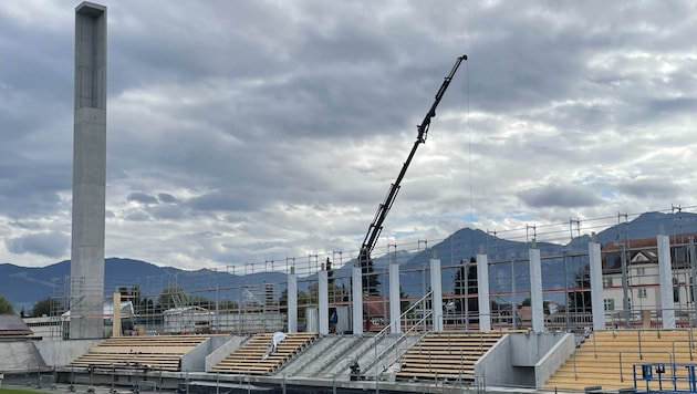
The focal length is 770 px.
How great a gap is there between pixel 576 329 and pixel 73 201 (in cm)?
3621

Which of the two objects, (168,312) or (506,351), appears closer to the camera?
(506,351)

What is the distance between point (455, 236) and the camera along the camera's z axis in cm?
4138

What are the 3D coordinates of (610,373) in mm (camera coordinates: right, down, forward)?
(8558, 5771, 25297)

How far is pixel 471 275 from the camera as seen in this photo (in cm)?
6406

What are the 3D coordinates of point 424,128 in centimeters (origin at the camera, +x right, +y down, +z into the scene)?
(637, -572, 6506)

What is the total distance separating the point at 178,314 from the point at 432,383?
29.4 m

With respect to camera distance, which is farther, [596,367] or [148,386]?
[148,386]

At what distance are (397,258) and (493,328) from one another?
6044 millimetres

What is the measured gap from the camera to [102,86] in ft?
181

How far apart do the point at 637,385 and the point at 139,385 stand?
2404cm

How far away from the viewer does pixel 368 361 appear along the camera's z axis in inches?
1315

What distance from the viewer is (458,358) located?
30.2m

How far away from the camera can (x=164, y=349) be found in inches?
1757

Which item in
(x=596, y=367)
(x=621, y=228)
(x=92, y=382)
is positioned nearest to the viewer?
(x=596, y=367)

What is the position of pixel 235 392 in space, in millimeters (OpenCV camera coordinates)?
(-4288, 7384, 29250)

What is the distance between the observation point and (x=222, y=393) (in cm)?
2969

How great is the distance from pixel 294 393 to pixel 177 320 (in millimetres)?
29696

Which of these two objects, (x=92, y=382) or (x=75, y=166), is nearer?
(x=92, y=382)

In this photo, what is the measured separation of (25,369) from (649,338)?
36.2 m

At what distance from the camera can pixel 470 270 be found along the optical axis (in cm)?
6269

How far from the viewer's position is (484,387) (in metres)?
24.5

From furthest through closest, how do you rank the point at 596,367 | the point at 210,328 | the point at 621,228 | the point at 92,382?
the point at 210,328, the point at 92,382, the point at 621,228, the point at 596,367
